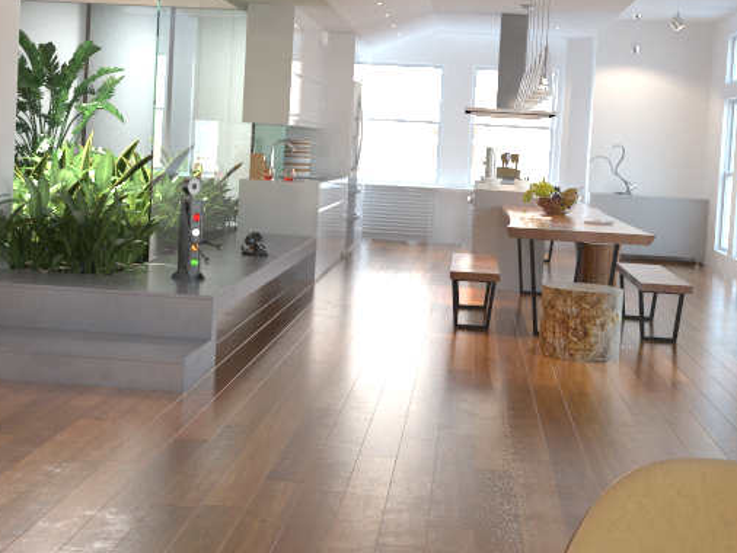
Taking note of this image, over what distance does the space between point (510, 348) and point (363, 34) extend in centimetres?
626

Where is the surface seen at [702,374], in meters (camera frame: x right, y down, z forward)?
(1.83, 0.53, 7.14)

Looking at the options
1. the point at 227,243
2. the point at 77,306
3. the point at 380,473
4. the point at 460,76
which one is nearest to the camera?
the point at 380,473

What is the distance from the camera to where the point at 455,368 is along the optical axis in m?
6.88

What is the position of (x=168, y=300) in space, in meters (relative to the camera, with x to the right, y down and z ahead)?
(-1.00, 0.12, 6.42)

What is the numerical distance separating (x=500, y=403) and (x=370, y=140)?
1003 cm

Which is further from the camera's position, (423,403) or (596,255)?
(596,255)

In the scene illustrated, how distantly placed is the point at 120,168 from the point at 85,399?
15.5 ft

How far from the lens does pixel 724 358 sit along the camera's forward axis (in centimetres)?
776

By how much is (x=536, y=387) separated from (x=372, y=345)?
1.33 m

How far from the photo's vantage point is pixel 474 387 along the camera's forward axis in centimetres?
637

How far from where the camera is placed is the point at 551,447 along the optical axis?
519cm

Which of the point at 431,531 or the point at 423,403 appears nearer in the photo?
the point at 431,531

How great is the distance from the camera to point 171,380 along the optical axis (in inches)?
230

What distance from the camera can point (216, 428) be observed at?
518cm

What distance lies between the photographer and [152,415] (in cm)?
535

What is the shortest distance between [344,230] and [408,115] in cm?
315

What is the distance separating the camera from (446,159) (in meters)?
15.6

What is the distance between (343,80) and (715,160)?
14.1 feet

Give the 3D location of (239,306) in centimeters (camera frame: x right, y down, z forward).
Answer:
(-89, 20, 888)

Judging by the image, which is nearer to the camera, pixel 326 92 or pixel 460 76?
pixel 326 92

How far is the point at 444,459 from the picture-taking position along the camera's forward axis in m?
4.90

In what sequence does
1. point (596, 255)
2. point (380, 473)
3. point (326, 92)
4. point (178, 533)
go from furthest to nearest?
point (326, 92) → point (596, 255) → point (380, 473) → point (178, 533)
